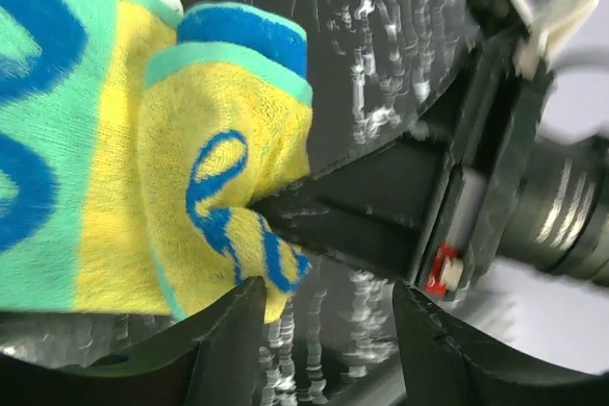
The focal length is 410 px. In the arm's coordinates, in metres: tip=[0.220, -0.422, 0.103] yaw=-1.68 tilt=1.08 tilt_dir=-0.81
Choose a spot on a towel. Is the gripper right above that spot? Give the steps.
Towel: pixel (151, 120)
Spot straight below the gripper: (280, 282)
Offset right in the picture ≈ -0.029 m
Offset up in the picture ≈ 0.065 m
Picture right, in the arm's axes = (cos(yaw), sin(yaw)) = (cos(-1.68), sin(-1.68)) = (-0.109, -0.994)
Picture up, in the arm's axes = (-sin(yaw), cos(yaw)) = (0.994, -0.109)
Move = offset right × picture right + offset up × picture up = -0.029 × (-0.109, -0.994) + 0.065 × (0.994, -0.109) = (0.068, 0.022) m
Target = tip + move = (0.220, -0.422) + (0.068, 0.022) = (0.288, -0.400) m
Distance to move = √(0.068² + 0.022²) = 0.071 m
Lined up (within 0.02 m)? 0.071 ≥ 0.02, so no
